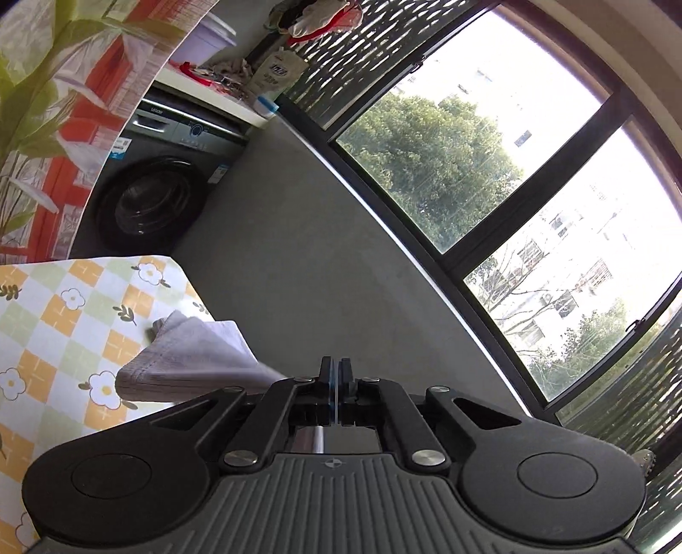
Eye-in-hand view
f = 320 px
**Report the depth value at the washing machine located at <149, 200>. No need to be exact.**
approximately 110 cm

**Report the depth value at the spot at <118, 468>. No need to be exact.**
approximately 5 cm

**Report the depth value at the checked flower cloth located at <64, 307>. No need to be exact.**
approximately 33 cm

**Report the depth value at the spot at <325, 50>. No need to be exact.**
approximately 120 cm

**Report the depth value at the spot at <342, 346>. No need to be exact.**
approximately 113 cm

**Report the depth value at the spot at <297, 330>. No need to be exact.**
approximately 119 cm

